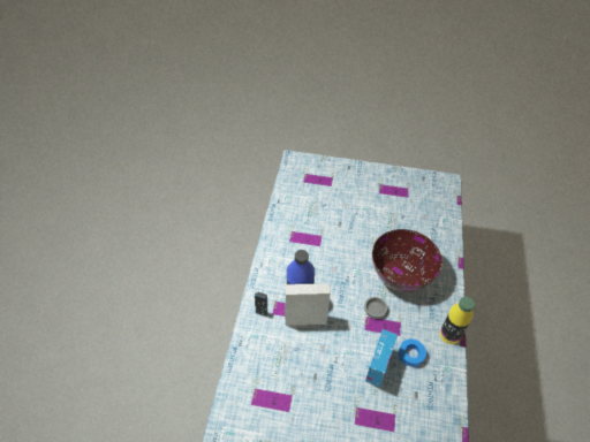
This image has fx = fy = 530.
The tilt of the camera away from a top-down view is 39 deg.
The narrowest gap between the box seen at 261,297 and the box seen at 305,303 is 4.0 cm.
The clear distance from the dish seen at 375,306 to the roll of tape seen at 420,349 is 7.6 cm.
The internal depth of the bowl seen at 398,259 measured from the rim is 8.0 cm.
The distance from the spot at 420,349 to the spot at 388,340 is 9.5 cm.
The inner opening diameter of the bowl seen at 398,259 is 16.3 cm.
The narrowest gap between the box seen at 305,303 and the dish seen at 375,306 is 9.2 cm.
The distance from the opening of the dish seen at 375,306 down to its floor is 1.4 cm.
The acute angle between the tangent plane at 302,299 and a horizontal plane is 89 deg.
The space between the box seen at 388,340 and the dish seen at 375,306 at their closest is 6.1 cm.
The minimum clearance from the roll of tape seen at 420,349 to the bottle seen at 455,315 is 5.4 cm.
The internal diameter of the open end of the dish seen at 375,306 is 4.5 cm.
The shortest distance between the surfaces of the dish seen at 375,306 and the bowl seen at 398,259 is 3.3 cm.
